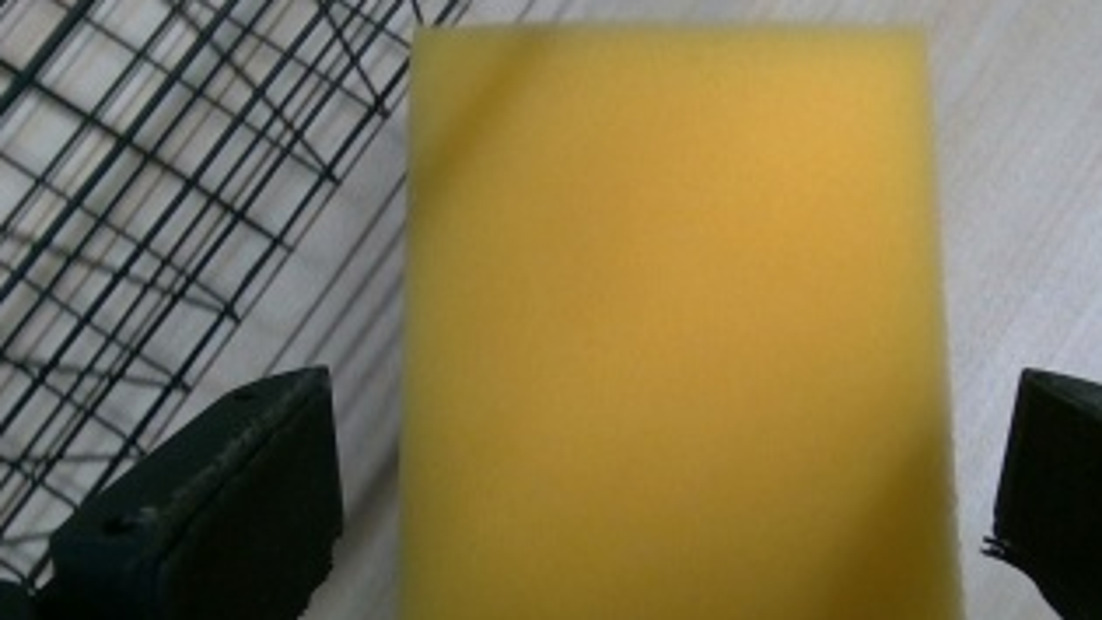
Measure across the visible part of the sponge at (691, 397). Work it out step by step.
Real size ≈ 6.6 cm
Edges: (407, 397), (942, 397)
Apparent size = 942 - 407 = 535 px
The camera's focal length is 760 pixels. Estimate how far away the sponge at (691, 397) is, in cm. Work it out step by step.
Distance from the camera = focal length × real size / apparent size = 760 × 6.6 / 535 = 9.4 cm
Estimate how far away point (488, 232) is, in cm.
9.5
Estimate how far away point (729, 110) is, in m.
0.097
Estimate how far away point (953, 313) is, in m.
0.127
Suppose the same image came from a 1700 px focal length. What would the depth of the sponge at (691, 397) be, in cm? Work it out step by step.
Distance from the camera = focal length × real size / apparent size = 1700 × 6.6 / 535 = 21.0 cm
